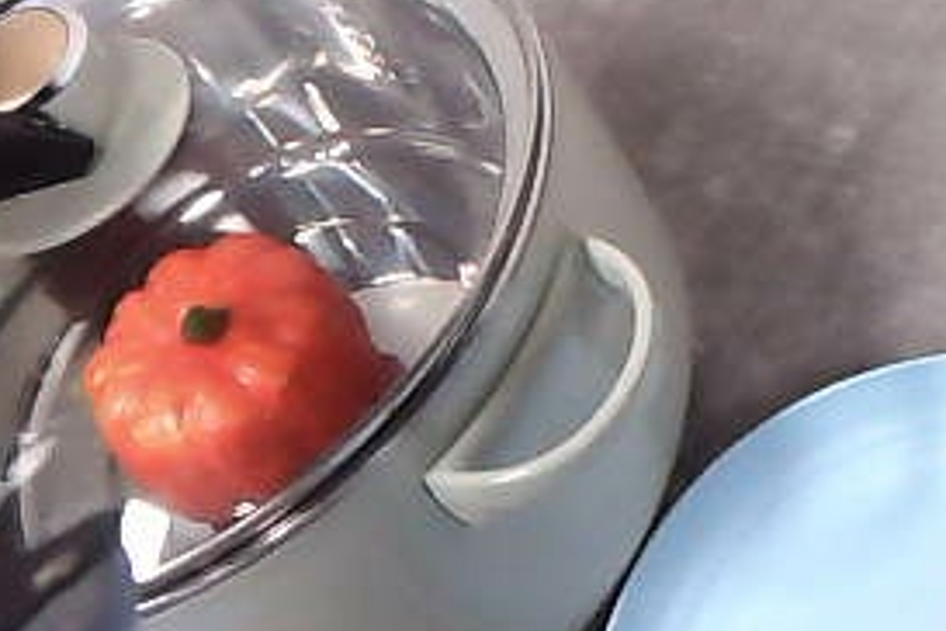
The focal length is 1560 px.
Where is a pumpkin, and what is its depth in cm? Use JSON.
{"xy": [233, 376], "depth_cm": 40.8}
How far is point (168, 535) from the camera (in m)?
0.441
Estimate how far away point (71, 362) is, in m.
0.508
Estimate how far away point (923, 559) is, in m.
0.426
